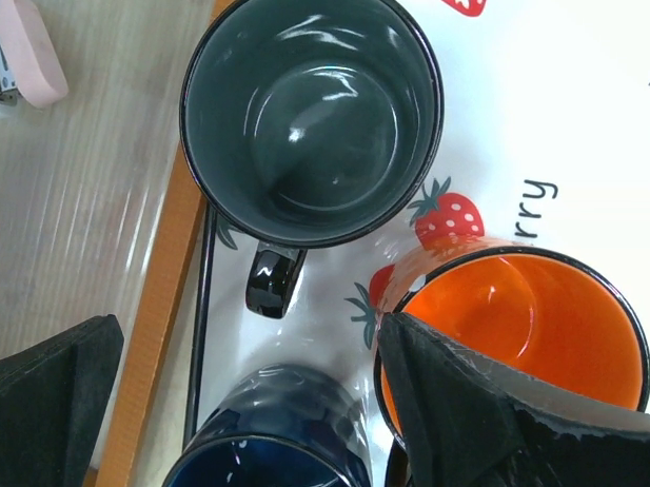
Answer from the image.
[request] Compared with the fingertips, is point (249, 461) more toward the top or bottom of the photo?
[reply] Point (249, 461) is closer to the bottom edge than the fingertips.
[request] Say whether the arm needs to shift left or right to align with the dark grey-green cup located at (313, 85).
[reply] Pretty sure it's right.
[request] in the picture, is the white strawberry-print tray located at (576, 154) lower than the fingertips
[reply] No.
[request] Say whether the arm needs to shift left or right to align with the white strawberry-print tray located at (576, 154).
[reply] Pretty sure it's right.
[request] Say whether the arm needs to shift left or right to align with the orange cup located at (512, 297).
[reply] Pretty sure it's right.
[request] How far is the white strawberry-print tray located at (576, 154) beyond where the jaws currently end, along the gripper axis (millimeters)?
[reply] 98 millimeters more.
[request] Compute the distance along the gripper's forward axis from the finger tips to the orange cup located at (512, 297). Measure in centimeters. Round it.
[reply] That'd be 5 centimeters.
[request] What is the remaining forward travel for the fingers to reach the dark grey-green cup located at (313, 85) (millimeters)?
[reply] 135 millimeters in the pointing direction.
